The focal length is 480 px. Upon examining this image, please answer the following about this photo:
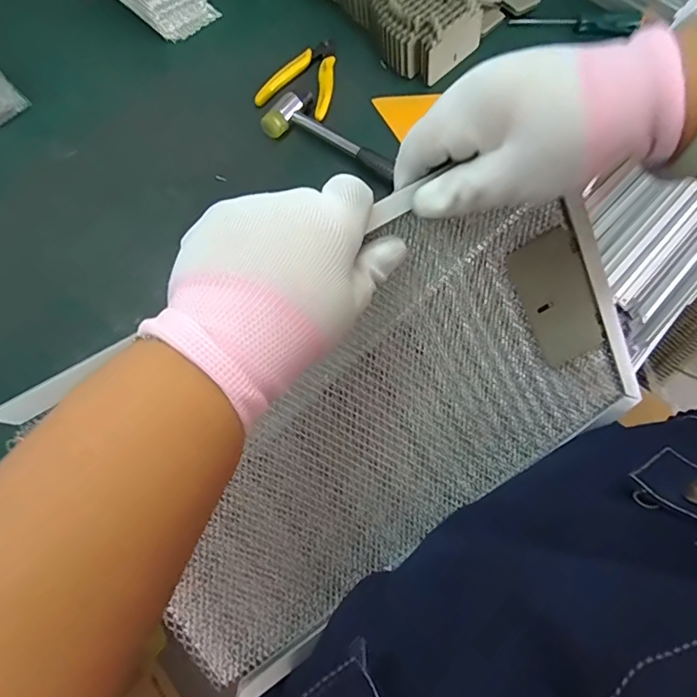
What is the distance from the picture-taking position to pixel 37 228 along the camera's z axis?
51.9cm

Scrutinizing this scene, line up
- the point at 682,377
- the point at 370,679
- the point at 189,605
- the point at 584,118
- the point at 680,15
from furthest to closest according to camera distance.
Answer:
1. the point at 682,377
2. the point at 680,15
3. the point at 189,605
4. the point at 584,118
5. the point at 370,679

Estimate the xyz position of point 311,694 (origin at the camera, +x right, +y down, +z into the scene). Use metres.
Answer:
(-0.014, 0.128, 0.177)

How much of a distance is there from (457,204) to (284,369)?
125 millimetres

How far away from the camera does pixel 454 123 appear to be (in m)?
0.23

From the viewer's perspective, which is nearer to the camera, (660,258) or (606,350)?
(606,350)

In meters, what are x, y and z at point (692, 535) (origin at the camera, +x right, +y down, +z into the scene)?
(0.132, 0.072, 0.184)

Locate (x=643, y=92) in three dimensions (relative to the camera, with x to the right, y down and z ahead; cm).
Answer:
(12.3, -10.7, 20.0)

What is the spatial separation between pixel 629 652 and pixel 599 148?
0.20 meters

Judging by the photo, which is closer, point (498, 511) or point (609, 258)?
point (498, 511)

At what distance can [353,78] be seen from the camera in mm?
528

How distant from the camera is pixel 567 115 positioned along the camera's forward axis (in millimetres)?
212

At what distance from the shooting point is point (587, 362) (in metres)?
0.32

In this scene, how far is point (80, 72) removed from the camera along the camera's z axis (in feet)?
1.77

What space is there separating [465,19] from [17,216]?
0.51 m

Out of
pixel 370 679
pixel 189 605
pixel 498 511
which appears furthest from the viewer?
pixel 189 605

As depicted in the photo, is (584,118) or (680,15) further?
(680,15)

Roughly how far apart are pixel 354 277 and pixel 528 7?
1.651 ft

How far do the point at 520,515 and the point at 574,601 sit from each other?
0.07m

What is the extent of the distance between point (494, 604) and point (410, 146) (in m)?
0.22

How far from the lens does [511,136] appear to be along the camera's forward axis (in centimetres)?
22.4

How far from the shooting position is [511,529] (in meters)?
0.23

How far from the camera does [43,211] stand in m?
0.52
